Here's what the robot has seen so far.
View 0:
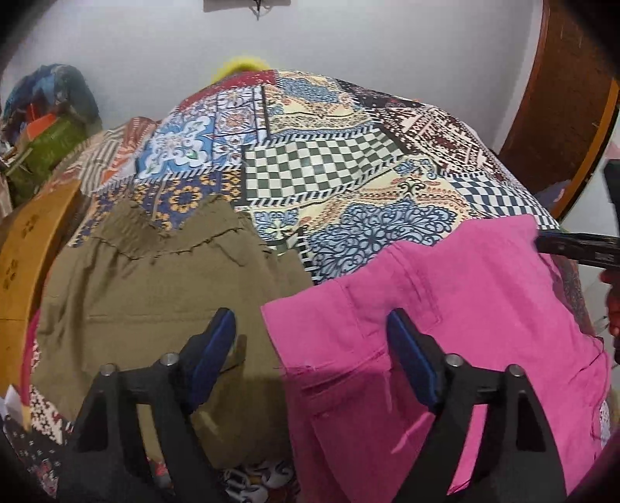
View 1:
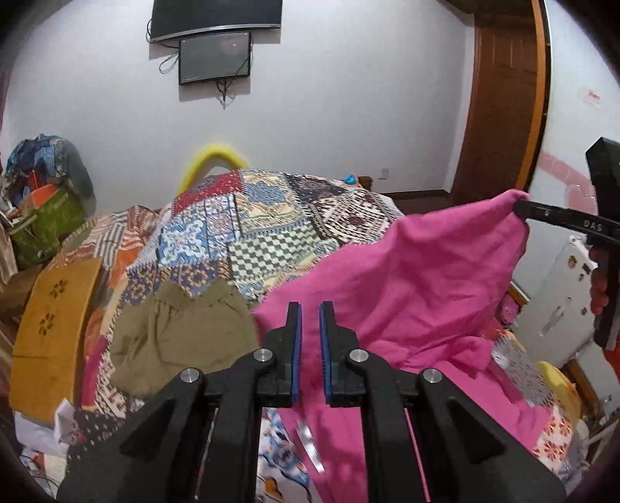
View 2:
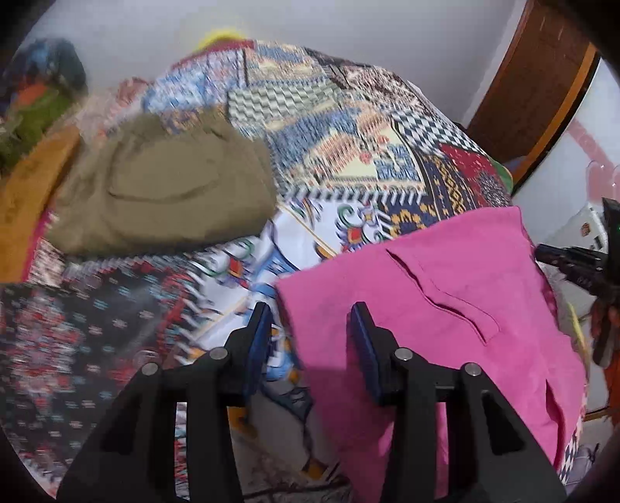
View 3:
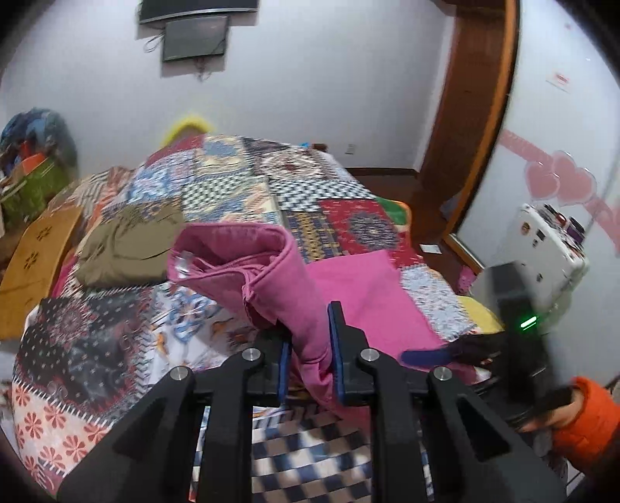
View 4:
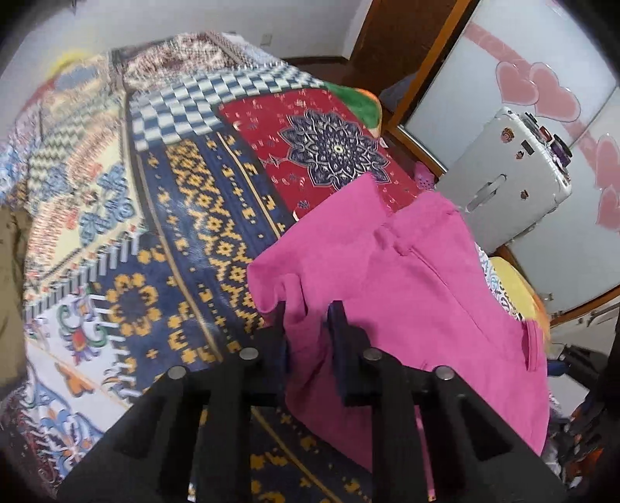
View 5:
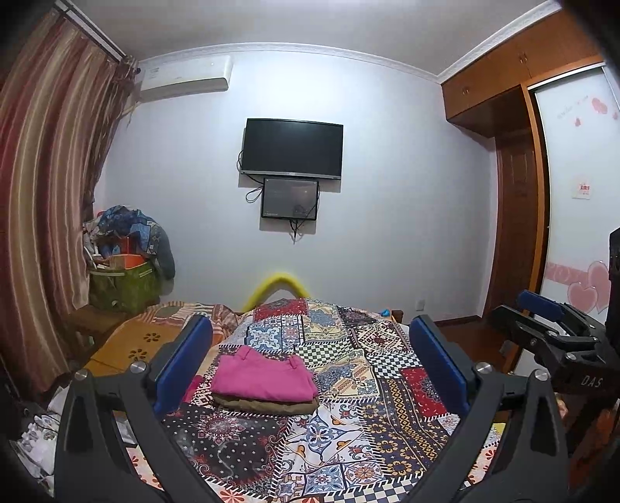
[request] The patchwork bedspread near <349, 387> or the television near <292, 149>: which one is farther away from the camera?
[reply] the television
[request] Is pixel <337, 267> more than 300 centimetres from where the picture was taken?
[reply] nope
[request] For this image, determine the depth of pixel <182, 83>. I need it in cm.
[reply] ~135.8 centimetres
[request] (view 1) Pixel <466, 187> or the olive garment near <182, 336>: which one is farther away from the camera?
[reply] pixel <466, 187>
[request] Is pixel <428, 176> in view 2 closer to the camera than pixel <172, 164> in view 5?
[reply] yep
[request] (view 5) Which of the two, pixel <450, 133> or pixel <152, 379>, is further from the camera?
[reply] pixel <450, 133>
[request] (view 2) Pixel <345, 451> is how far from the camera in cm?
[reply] ~8.5 centimetres
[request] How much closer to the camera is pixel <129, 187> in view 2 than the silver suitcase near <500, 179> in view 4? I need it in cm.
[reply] 41.3 centimetres
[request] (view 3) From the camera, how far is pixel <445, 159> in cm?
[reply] ~186.4 centimetres
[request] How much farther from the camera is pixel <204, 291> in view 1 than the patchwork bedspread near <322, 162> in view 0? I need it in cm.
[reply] 9.9 centimetres
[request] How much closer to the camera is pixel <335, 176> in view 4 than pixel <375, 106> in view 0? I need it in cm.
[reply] 15.3 centimetres
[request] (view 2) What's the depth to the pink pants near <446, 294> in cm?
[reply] ~14.4 centimetres
